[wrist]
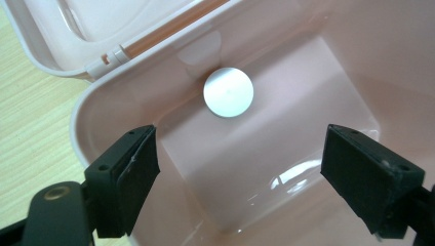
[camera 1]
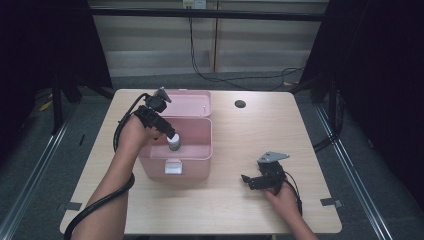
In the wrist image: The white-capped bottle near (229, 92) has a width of 4 cm.
